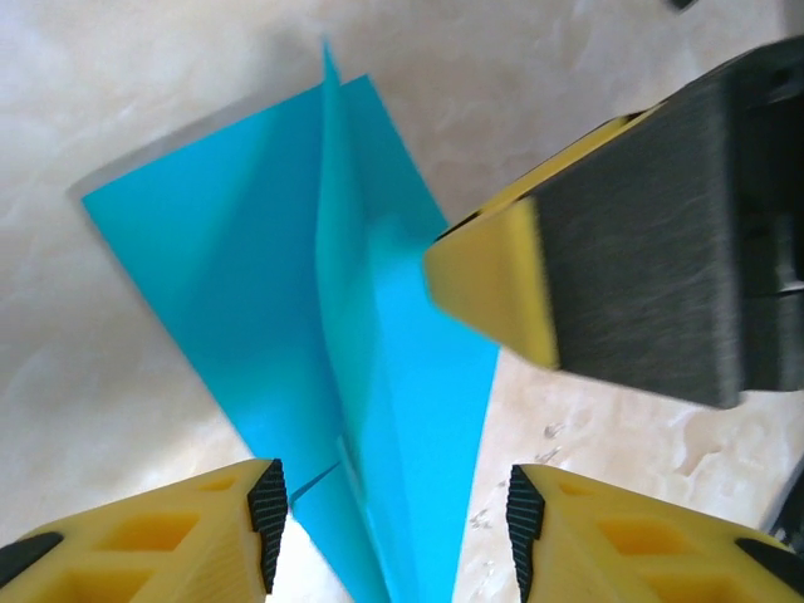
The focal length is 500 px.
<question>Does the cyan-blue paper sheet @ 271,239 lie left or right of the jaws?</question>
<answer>Left</answer>
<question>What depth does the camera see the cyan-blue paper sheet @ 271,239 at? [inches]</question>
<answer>6 inches</answer>
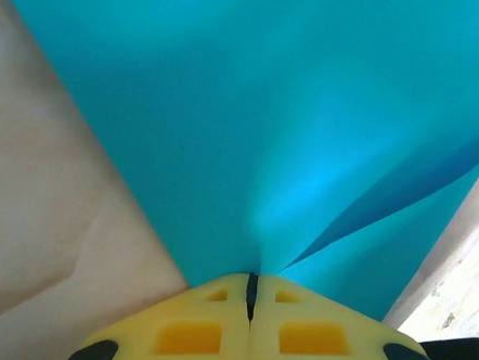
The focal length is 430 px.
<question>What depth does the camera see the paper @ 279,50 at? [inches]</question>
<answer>3 inches</answer>
